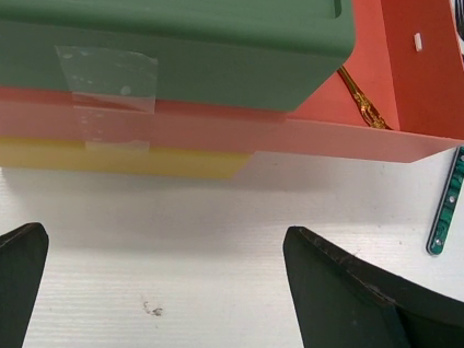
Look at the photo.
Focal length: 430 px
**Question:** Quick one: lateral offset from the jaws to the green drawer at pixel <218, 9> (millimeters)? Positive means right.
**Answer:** +20

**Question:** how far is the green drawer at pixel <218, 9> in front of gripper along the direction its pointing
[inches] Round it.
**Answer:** 3

